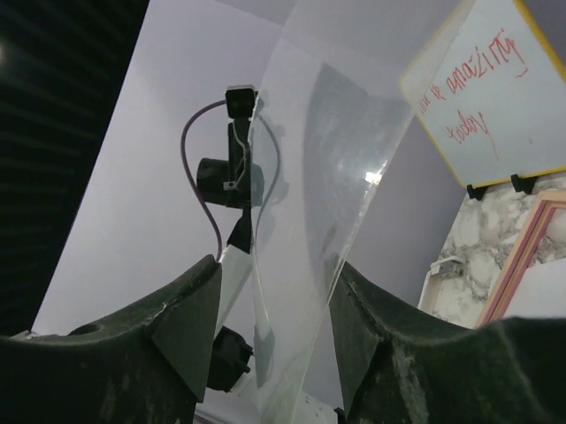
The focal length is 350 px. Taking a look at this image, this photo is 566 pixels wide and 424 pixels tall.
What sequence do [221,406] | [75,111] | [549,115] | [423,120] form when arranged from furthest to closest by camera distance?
[75,111], [221,406], [423,120], [549,115]

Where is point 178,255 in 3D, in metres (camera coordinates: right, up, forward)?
(-0.284, -0.109, 0.915)

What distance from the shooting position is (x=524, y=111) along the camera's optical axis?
493mm

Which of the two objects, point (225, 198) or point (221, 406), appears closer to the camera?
point (225, 198)

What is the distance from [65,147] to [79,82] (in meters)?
0.54

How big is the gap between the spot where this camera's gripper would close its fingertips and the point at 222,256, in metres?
0.44

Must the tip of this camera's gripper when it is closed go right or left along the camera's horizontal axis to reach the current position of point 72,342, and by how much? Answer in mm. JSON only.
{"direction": "left", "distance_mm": 21}

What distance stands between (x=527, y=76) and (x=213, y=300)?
525mm

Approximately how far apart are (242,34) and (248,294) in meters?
0.67

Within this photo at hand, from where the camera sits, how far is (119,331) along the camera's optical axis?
0.219ft

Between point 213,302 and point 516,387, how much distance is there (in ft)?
0.37

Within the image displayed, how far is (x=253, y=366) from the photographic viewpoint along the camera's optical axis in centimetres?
62.8

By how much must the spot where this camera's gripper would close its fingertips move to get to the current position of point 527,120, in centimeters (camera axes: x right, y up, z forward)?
(35.7, 15.6, 34.8)

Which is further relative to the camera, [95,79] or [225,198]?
[95,79]

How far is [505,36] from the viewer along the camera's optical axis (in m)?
0.45

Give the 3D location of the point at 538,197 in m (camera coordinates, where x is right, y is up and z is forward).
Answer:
(0.379, 0.026, 0.514)

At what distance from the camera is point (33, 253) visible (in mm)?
3013

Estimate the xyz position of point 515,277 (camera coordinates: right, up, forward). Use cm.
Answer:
(34.3, -9.5, 51.3)

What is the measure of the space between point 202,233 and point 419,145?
23.46 inches

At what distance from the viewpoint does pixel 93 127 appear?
3.02 metres

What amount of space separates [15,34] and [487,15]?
275.7cm

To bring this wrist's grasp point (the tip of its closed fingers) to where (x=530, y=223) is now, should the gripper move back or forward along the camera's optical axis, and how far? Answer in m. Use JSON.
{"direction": "forward", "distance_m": 0.361}

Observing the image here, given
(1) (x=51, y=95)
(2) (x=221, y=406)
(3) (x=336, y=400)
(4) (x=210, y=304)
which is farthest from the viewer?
(1) (x=51, y=95)

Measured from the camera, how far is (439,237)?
0.86 m

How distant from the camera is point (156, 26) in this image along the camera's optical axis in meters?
0.90

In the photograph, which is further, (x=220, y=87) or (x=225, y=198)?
(x=220, y=87)

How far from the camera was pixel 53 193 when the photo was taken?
2.92m
